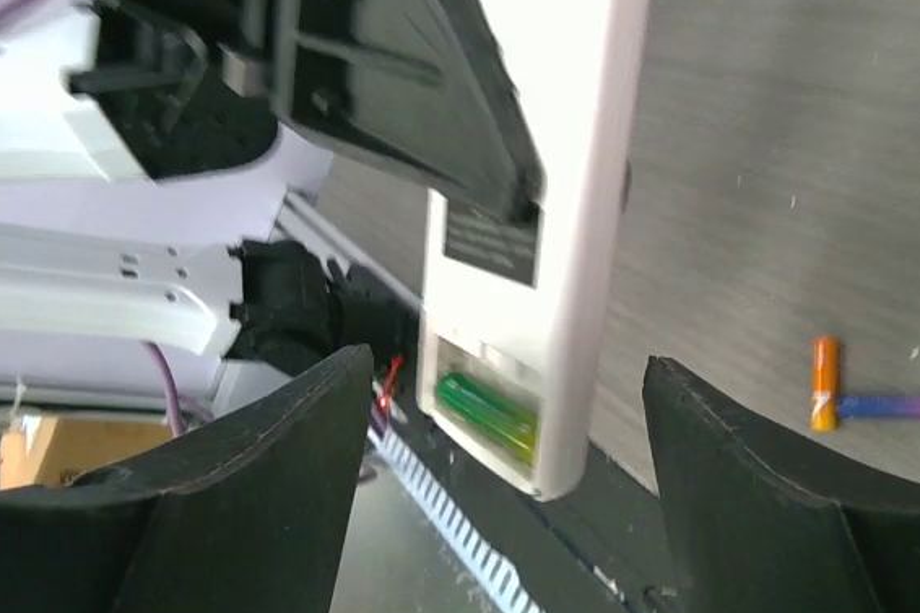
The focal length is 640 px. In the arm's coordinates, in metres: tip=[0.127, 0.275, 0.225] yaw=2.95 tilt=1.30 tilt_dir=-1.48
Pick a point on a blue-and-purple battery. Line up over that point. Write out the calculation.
Blue-and-purple battery: at (881, 408)
Going straight down, the gripper lands at: (505, 369)
Offset right in the image ≈ 0.022 m
Offset up in the image ≈ 0.007 m, ignoring height (the point only appears below the landing spot because of the viewpoint)
Image right, in the arm's axes = (cos(yaw), sin(yaw)) = (cos(2.95), sin(2.95)) = (-0.982, 0.190)
Image up, in the arm's axes = (-sin(yaw), cos(yaw)) = (-0.190, -0.982)
Move = offset right × image right + offset up × image up = 0.022 × (-0.982, 0.190) + 0.007 × (-0.190, -0.982) = (-0.023, -0.003) m
Target = tip + move = (0.127, 0.275) + (-0.023, -0.003) = (0.104, 0.272) m
Distance to move = √((-0.023)² + (-0.003)²) = 0.023 m
Lined up before moving (within 0.02 m)? 0.023 ≥ 0.02, so no
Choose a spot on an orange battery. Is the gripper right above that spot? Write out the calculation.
Orange battery: at (826, 382)
Going straight down, the gripper lands at: (505, 369)
Offset right in the image ≈ 0.001 m
Offset up in the image ≈ 0.021 m, ignoring height (the point only appears below the landing spot because of the viewpoint)
Image right, in the arm's axes = (cos(yaw), sin(yaw)) = (cos(2.95), sin(2.95)) = (-0.982, 0.190)
Image up, in the arm's axes = (-sin(yaw), cos(yaw)) = (-0.190, -0.982)
Move = offset right × image right + offset up × image up = 0.001 × (-0.982, 0.190) + 0.021 × (-0.190, -0.982) = (-0.005, -0.020) m
Target = tip + move = (0.127, 0.275) + (-0.005, -0.020) = (0.122, 0.255) m
Distance to move = √((-0.005)² + (-0.020)²) = 0.021 m
Lined up (within 0.02 m)? 0.021 ≥ 0.02, so no
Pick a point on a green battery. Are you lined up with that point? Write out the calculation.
Green battery: at (483, 410)
Going straight down, the gripper lands at: (505, 369)
Offset right in the image ≈ -0.009 m
Offset up in the image ≈ -0.009 m
Image right, in the arm's axes = (cos(yaw), sin(yaw)) = (cos(2.95), sin(2.95)) = (-0.982, 0.190)
Image up, in the arm's axes = (-sin(yaw), cos(yaw)) = (-0.190, -0.982)
Move = offset right × image right + offset up × image up = -0.009 × (-0.982, 0.190) + (-0.009) × (-0.190, -0.982) = (0.011, 0.007) m
Target = tip + move = (0.127, 0.275) + (0.011, 0.007) = (0.138, 0.282) m
Distance to move = √(0.011² + 0.007²) = 0.013 m
Lined up (within 0.02 m)? 0.013 < 0.02, so yes
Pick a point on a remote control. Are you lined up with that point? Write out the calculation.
Remote control: at (548, 228)
Going straight down, the gripper lands at: (505, 369)
Offset right in the image ≈ 0.027 m
Offset up in the image ≈ 0.023 m
Image right, in the arm's axes = (cos(yaw), sin(yaw)) = (cos(2.95), sin(2.95)) = (-0.982, 0.190)
Image up, in the arm's axes = (-sin(yaw), cos(yaw)) = (-0.190, -0.982)
Move = offset right × image right + offset up × image up = 0.027 × (-0.982, 0.190) + 0.023 × (-0.190, -0.982) = (-0.031, -0.017) m
Target = tip + move = (0.127, 0.275) + (-0.031, -0.017) = (0.096, 0.258) m
Distance to move = √((-0.031)² + (-0.017)²) = 0.035 m
Lined up (within 0.02 m)? 0.035 ≥ 0.02, so no
